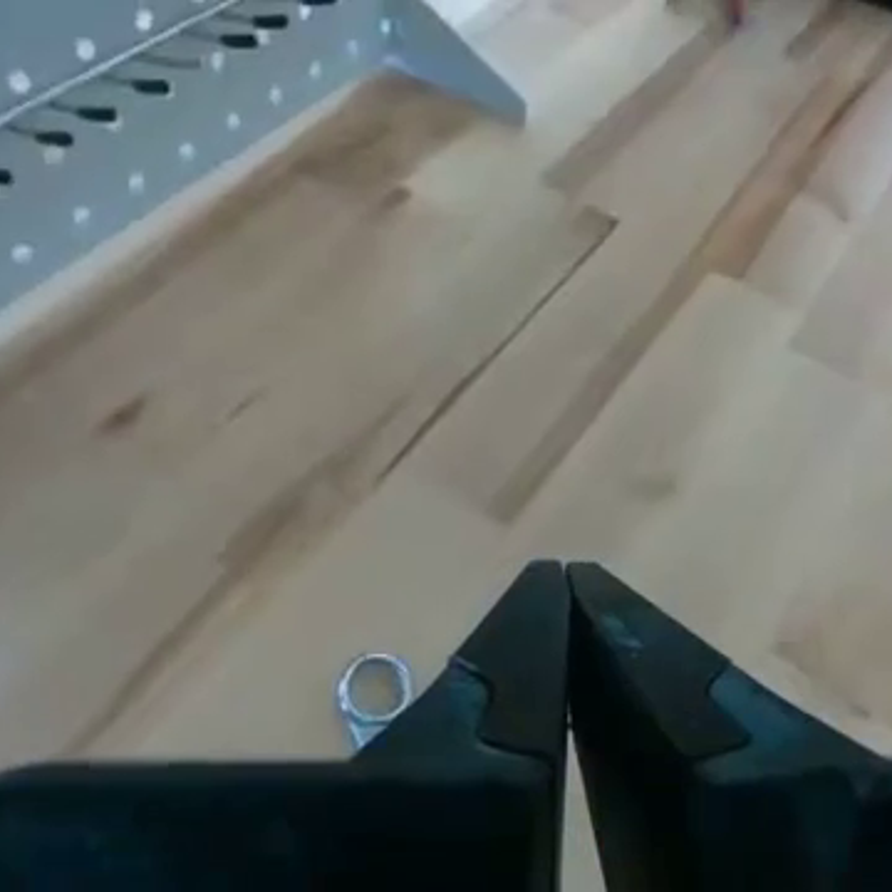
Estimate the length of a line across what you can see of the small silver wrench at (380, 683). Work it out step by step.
True size ≈ 2.2 cm
Edge pixels: (344, 717), (402, 663)
Size in pixels = √((402 - 344)² + (717 - 663)²) = 79 px
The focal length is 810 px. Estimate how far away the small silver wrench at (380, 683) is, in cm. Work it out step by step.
Distance = focal length × true size / size in pixels = 810 × 2.2 / 79 = 22.6 cm
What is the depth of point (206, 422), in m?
0.271
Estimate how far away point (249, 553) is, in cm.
24.7
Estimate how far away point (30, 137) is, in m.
0.250
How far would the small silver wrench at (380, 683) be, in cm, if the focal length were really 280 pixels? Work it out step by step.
Distance = focal length × true size / size in pixels = 280 × 2.2 / 79 = 7.8 cm
